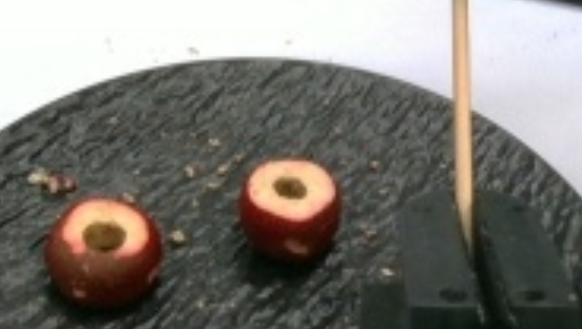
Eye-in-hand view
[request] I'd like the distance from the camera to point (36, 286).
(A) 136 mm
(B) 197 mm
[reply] (B) 197 mm
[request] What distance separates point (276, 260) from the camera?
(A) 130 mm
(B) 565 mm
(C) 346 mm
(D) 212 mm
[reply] (D) 212 mm
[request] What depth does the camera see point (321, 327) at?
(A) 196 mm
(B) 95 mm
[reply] (A) 196 mm
